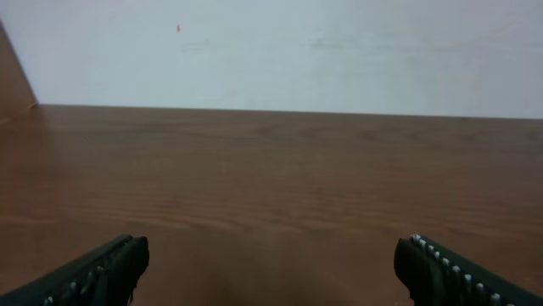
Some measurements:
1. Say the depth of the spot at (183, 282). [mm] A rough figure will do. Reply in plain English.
Estimated at 263 mm.
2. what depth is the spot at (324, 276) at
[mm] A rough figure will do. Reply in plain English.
Around 271 mm.
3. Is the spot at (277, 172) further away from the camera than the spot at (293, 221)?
yes
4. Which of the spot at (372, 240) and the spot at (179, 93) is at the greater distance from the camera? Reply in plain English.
Farther: the spot at (179, 93)
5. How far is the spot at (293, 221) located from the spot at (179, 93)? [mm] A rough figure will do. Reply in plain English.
I'd say 417 mm.
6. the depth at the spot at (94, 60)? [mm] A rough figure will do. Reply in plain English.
About 579 mm.
